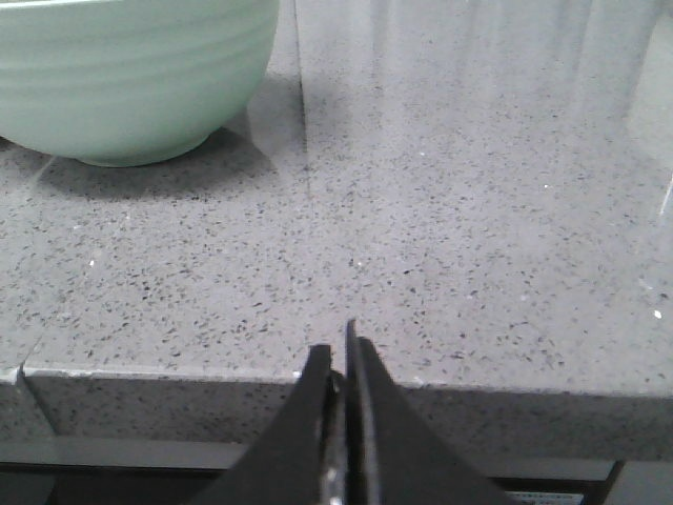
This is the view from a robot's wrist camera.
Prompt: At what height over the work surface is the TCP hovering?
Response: 42 mm

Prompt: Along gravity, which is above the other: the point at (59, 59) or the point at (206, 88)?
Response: the point at (59, 59)

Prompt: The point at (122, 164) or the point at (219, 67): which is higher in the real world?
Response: the point at (219, 67)

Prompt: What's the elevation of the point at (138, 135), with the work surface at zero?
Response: 30 mm

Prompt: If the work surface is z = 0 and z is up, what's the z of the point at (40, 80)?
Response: 64 mm

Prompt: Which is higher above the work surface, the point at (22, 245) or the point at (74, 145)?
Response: the point at (74, 145)

